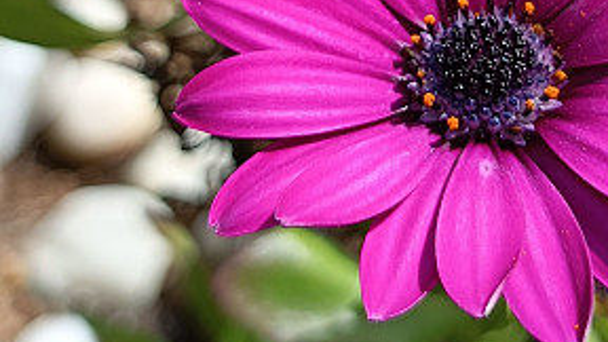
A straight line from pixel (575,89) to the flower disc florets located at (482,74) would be 0.009 metres long.
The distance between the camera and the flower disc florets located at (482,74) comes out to 0.211 metres.
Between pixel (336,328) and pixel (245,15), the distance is 0.045 metres.
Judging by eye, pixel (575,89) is 0.213 metres from the camera.
